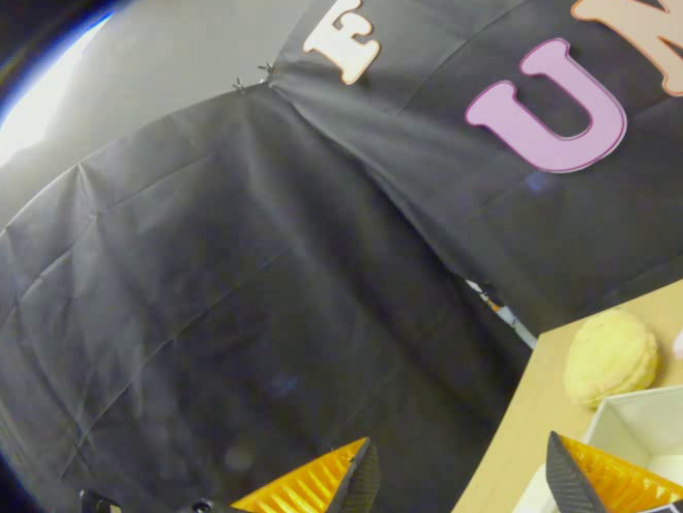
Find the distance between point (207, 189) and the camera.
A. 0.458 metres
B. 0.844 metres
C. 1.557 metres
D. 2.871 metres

B. 0.844 metres

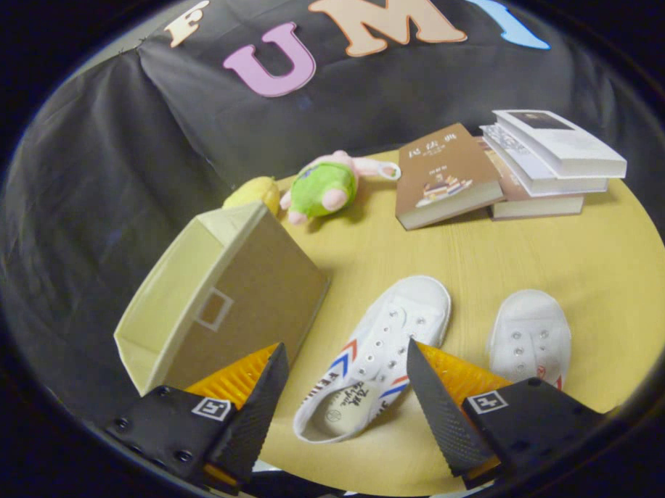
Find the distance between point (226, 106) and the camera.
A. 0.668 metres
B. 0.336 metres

A. 0.668 metres

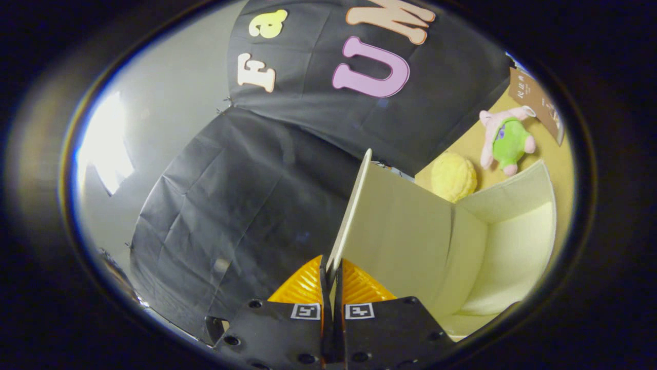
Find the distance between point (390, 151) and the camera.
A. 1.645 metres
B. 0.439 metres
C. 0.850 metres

C. 0.850 metres

